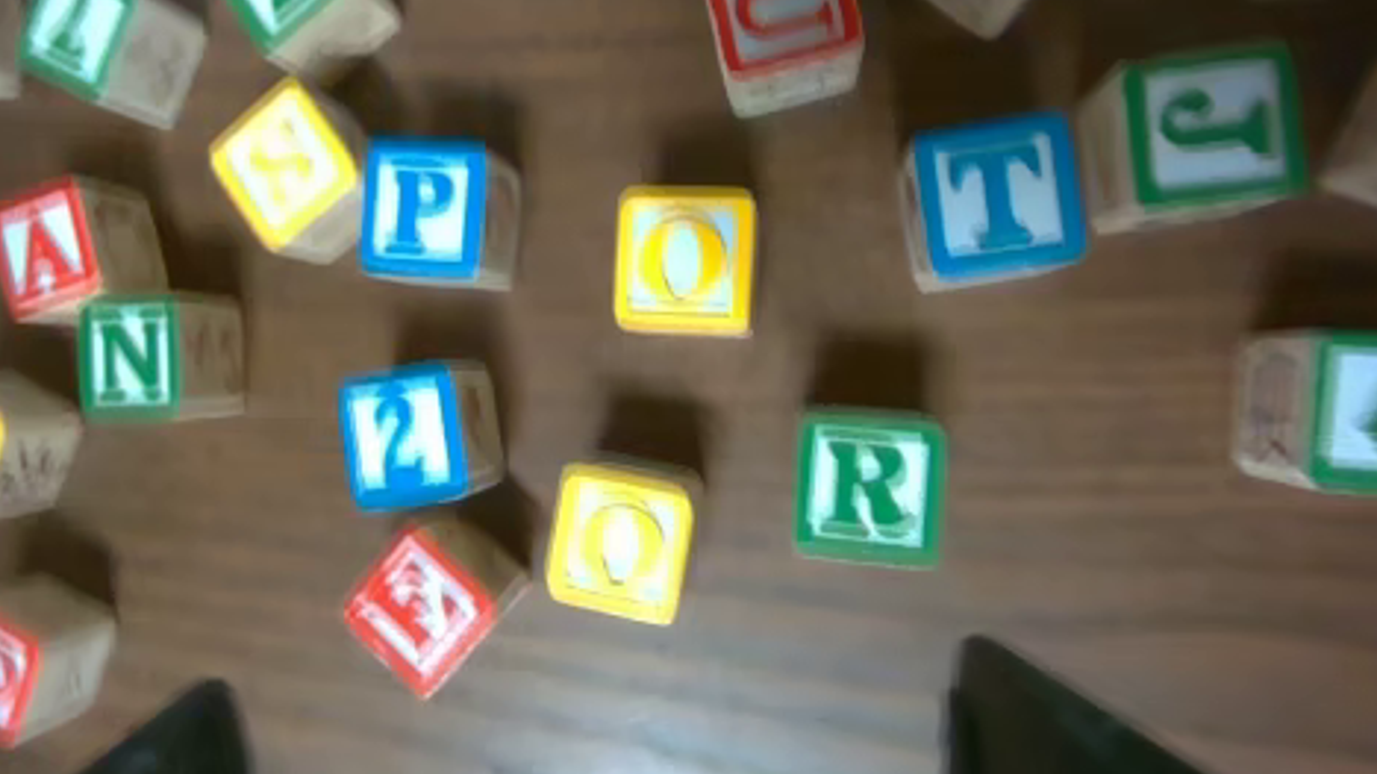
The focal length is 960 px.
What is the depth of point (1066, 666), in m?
0.223
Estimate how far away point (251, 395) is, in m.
0.269
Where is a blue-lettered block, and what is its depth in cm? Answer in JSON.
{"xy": [995, 192], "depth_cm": 19.5}
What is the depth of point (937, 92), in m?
0.226
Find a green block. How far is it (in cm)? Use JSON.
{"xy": [869, 469], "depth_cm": 20.3}
